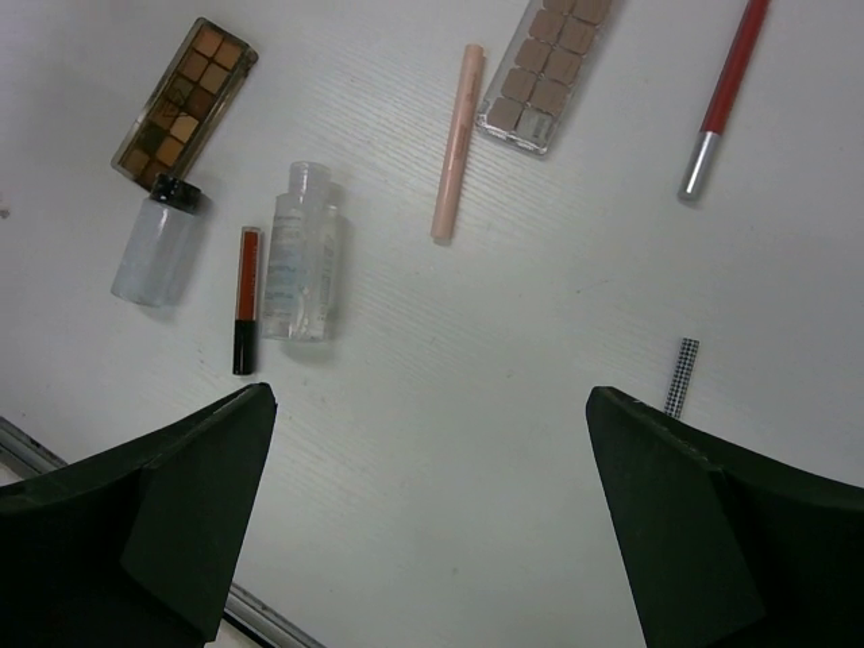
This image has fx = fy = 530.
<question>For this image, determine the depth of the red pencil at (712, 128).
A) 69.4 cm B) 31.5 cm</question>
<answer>B)</answer>
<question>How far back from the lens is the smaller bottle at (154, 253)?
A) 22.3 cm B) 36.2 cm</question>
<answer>B)</answer>
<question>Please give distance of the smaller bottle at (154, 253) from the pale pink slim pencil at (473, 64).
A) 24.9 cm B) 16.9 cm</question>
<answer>A)</answer>
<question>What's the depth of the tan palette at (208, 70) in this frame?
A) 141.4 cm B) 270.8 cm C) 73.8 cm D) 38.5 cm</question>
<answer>D)</answer>
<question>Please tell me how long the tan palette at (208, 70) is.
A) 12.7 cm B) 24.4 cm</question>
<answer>A)</answer>
